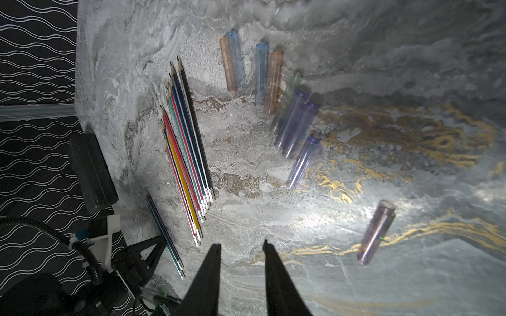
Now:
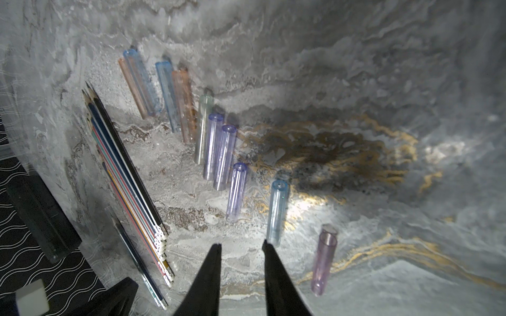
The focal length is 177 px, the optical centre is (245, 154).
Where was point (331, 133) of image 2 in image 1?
[412, 117]
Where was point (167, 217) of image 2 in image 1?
[219, 182]
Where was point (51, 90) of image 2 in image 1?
[136, 60]
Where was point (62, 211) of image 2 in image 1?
[107, 169]
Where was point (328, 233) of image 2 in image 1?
[386, 208]
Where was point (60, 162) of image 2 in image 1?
[122, 124]
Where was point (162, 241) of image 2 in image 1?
[208, 203]
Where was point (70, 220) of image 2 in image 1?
[113, 178]
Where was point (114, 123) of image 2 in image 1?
[191, 93]
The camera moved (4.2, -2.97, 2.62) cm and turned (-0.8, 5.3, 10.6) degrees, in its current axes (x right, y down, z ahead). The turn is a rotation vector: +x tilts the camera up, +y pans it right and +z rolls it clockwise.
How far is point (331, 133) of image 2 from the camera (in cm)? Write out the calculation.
Match in image 1: (412, 117)
Lens distortion: small
With the camera's turn undone = (412, 117) rotated by (0.8, -5.3, -10.6) degrees = (375, 91)
Disparity in x = 375 − 331 = 44 px
Pixels from centre = 375 − 245 = 130 px
Depth = (focal length × move right − pixels from centre × move ahead) ÷ disparity = (177 × 4.2 − 130 × 2.62) ÷ 44 = (743.4 − 340.6) ÷ 44 = 402.8 ÷ 44 = 9.2 cm
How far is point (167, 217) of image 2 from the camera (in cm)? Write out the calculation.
Match in image 1: (219, 182)
Lens distortion: small
With the camera's turn undone = (219, 182) rotated by (0.8, -5.3, -10.6) degrees = (208, 186)
Disparity in x = 208 − 167 = 41 px
Pixels from centre = 208 − 245 = -37 px
Depth = (focal length × move right − pixels from centre × move ahead) ÷ disparity = (177 × 4.2 − (-37) × 2.62) ÷ 41 = (743.4 − (-96.94)) ÷ 41 = 840.34 ÷ 41 = 20.5 cm
